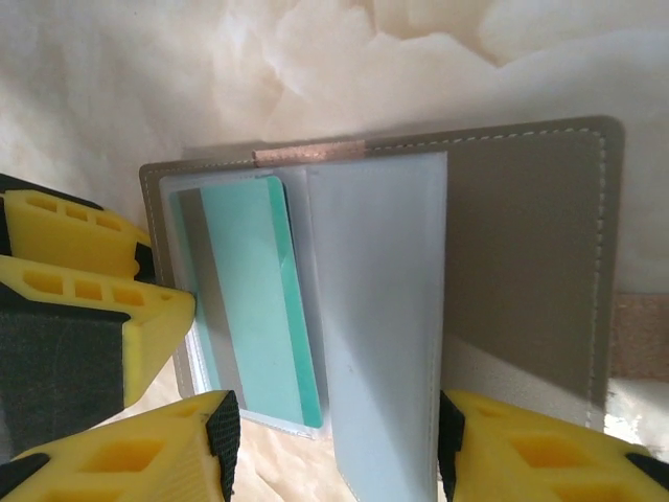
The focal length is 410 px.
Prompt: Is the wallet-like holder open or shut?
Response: The holder is lying open.

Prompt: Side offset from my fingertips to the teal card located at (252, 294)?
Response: It's 2.9 cm left.

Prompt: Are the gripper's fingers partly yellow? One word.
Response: Yes

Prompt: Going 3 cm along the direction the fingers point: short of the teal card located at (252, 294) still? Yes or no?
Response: yes

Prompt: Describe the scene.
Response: A grey-brown holder with stitched edges lies open on a pale, marbled surface. A teal card with a dark stripe sits in a clear plastic sleeve on its left side, and another clear sleeve is beside it. Yellow and black gripper fingers reach in from the left and bottom of the view.

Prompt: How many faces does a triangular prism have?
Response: A triangular prism has five faces.

